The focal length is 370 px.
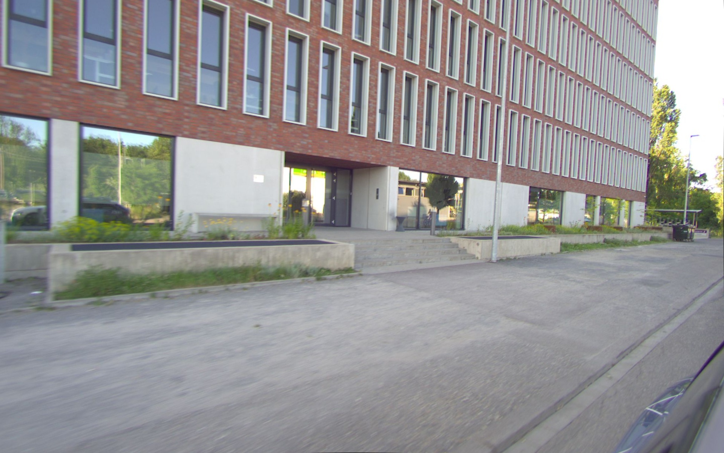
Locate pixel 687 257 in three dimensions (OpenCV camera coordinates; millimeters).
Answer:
(13092, 1340, 14816)

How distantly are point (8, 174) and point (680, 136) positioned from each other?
90.4m

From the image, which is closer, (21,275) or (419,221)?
(21,275)

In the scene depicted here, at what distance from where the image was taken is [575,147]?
25.4 m

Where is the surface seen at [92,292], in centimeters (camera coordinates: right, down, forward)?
(-378, 96, 535)

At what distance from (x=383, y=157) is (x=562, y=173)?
611 inches

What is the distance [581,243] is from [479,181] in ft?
18.3

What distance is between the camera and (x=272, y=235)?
9580 millimetres

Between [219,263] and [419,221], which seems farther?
[419,221]

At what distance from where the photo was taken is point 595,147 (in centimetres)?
2751

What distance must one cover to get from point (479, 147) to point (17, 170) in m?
17.5

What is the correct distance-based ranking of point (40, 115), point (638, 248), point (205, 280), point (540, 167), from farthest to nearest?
point (540, 167) > point (638, 248) > point (40, 115) > point (205, 280)

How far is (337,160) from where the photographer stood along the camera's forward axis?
14836 millimetres

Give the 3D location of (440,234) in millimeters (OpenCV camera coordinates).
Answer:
(3008, 451, 13558)

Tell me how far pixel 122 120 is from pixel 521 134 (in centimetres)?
1946

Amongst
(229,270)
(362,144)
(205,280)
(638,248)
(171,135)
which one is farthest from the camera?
(638,248)

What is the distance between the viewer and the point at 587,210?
27.1 m

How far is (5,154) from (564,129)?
2704 centimetres

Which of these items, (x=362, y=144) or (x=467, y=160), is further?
(x=467, y=160)

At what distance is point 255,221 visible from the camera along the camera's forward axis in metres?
12.0

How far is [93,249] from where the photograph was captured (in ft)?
19.5

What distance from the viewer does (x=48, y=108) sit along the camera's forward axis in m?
8.78

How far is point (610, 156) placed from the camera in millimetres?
29098
